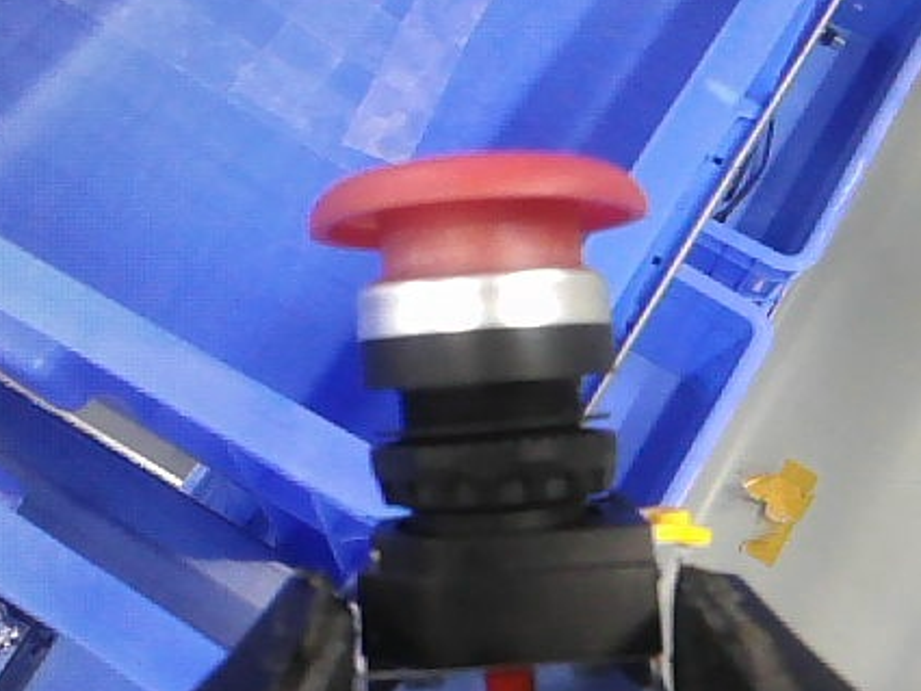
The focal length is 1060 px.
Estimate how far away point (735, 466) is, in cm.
126.5
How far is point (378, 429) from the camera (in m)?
0.42
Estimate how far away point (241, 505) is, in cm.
38.3
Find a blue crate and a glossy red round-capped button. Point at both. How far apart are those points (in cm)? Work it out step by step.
Blue crate: pixel (79, 135), depth ≈ 44.5 cm
Glossy red round-capped button: pixel (488, 211), depth ≈ 11.4 cm
Offset in the image plane ≈ 19.9 cm
Depth offset = 44.5 - 11.4 = 33.1 cm
Distance = sqrt(offset in the image plane^2 + depth offset^2) = sqrt(19.9^2 + 33.1^2) = 38.6 cm
